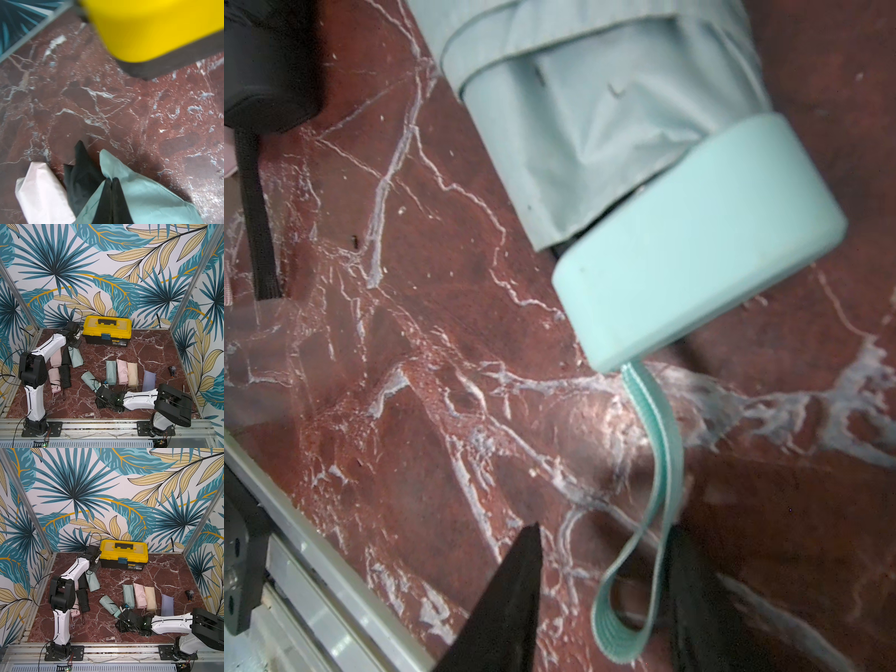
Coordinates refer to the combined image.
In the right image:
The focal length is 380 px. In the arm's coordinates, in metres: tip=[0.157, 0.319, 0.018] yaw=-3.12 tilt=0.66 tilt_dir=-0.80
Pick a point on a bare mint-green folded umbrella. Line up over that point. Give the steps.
Bare mint-green folded umbrella: at (597, 116)
Where the gripper would land: (623, 526)
Gap right in the image: about 0.010 m (measured parallel to the ground, though from here the point appears left of the landing spot)
Gap up in the image: about 0.088 m
Image right, in the arm's axes = (cos(yaw), sin(yaw)) = (cos(-3.12), sin(-3.12)) = (-1.000, -0.022)
Image up, in the arm's axes = (-sin(yaw), cos(yaw)) = (0.022, -1.000)
Move = gap right * image right + gap up * image up = 0.010 * (-1.000, -0.022) + 0.088 * (0.022, -1.000) = (-0.008, -0.088) m
Goal = tip + move = (0.157, 0.319) + (-0.008, -0.088) = (0.149, 0.231) m
Length of the move = sqrt((-0.008)^2 + (-0.088)^2) = 0.088 m
Lined up before moving (within 0.02 m)? 0.088 >= 0.02, so no
